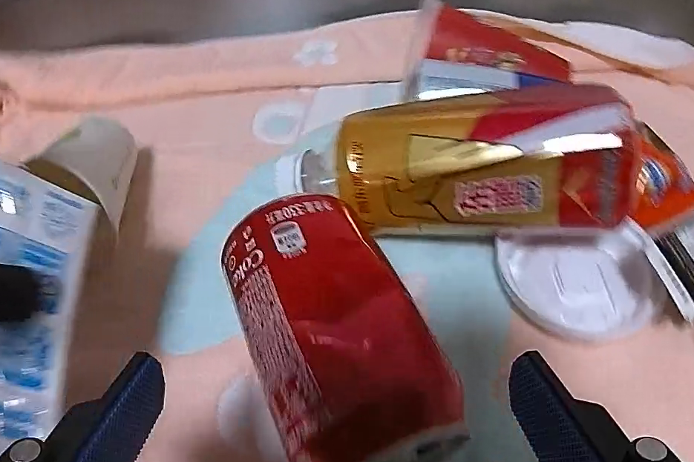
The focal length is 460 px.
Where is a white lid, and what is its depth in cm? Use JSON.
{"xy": [591, 288], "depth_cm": 20.2}
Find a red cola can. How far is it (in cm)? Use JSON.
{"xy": [364, 394], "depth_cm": 12.3}
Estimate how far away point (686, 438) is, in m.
0.145
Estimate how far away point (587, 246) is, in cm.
22.0
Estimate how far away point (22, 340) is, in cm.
11.8
